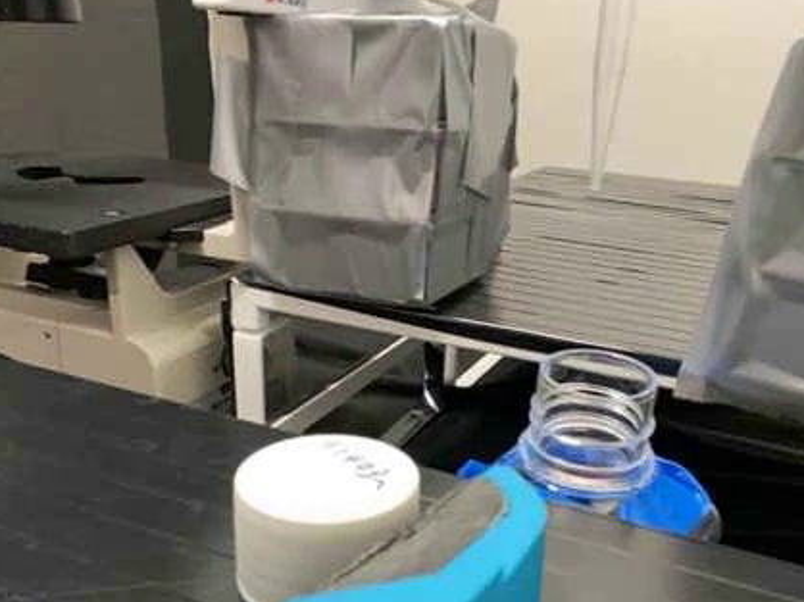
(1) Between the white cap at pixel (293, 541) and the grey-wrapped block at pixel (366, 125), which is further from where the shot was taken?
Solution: Farther: the grey-wrapped block
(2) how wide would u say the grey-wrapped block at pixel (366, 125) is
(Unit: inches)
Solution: Around 5.4 in across.
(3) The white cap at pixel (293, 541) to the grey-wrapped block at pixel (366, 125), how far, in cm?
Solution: I get 22.1 cm.
